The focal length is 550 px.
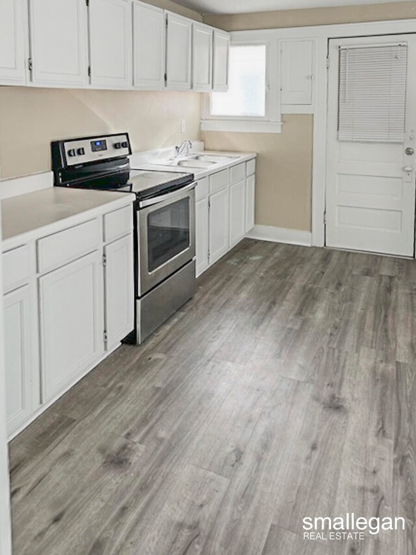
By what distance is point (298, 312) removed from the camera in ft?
12.8

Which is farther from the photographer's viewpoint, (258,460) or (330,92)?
(330,92)

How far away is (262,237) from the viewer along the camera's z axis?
577cm

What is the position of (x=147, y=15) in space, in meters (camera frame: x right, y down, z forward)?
(-0.39, -1.72, 3.63)

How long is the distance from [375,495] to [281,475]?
36 centimetres

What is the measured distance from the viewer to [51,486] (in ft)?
6.90

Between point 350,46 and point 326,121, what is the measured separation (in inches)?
26.4

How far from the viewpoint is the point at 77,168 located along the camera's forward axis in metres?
3.49

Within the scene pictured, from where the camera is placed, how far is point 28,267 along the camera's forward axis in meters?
2.28

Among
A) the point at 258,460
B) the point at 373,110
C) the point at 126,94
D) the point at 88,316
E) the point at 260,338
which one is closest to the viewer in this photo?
the point at 258,460

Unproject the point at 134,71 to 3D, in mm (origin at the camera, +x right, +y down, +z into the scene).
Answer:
(-475, -1322, 3561)

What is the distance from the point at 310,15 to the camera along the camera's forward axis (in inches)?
199

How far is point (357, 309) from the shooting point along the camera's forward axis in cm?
397

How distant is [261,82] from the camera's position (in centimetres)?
542

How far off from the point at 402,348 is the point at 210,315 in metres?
1.26

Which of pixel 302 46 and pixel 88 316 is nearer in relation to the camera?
pixel 88 316

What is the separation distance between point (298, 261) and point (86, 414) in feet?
9.70

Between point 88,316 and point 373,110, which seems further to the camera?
point 373,110

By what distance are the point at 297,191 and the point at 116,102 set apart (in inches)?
85.8

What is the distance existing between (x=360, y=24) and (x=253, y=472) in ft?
13.7

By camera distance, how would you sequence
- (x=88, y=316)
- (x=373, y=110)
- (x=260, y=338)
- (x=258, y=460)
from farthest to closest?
(x=373, y=110), (x=260, y=338), (x=88, y=316), (x=258, y=460)

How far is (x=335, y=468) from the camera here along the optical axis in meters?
2.23

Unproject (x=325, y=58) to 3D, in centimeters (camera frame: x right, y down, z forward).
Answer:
(108, -201, 507)
